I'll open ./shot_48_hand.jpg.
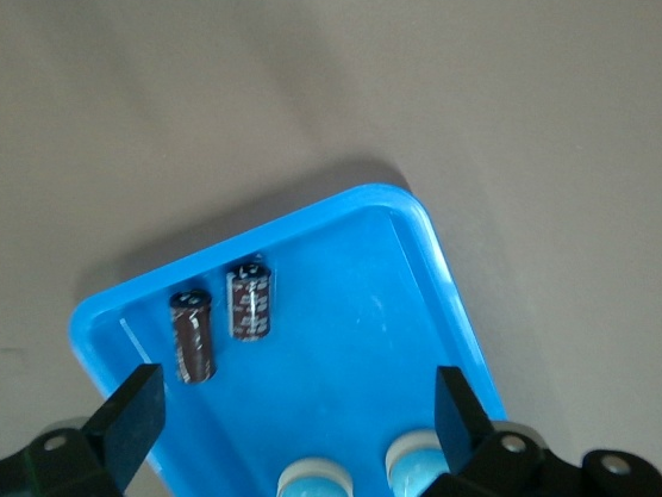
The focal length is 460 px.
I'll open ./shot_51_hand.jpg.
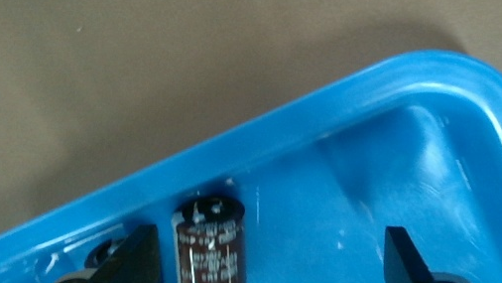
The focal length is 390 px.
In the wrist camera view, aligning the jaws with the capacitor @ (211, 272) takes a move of 2.3cm to the left and 0.4cm down.
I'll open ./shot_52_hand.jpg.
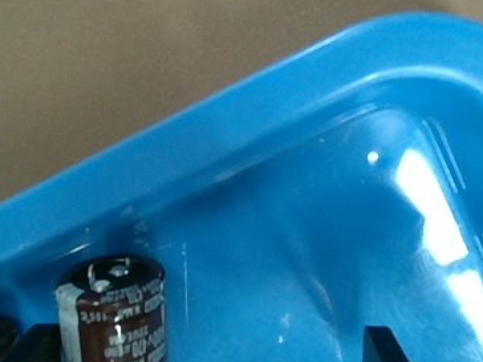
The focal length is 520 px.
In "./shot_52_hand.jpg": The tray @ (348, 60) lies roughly 10.5cm from the fingertips.
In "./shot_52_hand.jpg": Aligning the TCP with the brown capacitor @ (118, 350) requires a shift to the left.
